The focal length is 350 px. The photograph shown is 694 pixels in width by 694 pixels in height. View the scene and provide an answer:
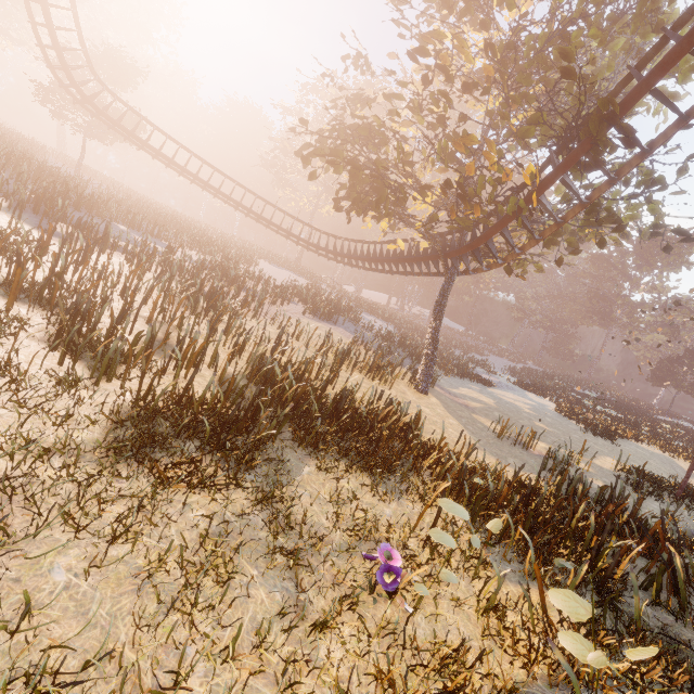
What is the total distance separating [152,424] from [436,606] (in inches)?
215

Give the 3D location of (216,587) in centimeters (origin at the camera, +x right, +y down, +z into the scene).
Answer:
(-162, 298, 430)

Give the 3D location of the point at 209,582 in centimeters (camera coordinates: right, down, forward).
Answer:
(-170, 293, 431)

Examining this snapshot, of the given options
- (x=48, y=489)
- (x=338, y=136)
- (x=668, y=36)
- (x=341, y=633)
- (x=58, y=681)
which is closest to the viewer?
(x=58, y=681)

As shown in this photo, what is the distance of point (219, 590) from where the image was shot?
429 centimetres

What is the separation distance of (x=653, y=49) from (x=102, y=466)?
623 inches

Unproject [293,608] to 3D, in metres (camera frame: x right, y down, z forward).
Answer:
(-0.71, 3.44, 4.56)

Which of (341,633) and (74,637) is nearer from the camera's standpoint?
(74,637)

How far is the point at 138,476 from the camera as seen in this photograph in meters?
5.04

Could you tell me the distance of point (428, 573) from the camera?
20.5 feet

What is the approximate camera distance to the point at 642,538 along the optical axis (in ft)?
30.3

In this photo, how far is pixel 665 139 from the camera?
30.6 ft

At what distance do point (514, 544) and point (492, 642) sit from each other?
128 inches

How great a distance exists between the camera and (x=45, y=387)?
19.2ft

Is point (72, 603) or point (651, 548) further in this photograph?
point (651, 548)

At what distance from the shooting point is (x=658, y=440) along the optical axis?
2395cm

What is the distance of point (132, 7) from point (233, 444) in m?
66.9

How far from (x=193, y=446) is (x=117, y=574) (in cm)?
256

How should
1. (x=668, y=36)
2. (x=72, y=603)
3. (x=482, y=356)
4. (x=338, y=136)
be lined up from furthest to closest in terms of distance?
(x=482, y=356), (x=338, y=136), (x=668, y=36), (x=72, y=603)

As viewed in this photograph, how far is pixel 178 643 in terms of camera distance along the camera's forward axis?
11.7ft

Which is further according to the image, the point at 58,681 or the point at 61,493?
the point at 61,493

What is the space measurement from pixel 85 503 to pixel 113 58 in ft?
129

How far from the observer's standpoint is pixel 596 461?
1661cm
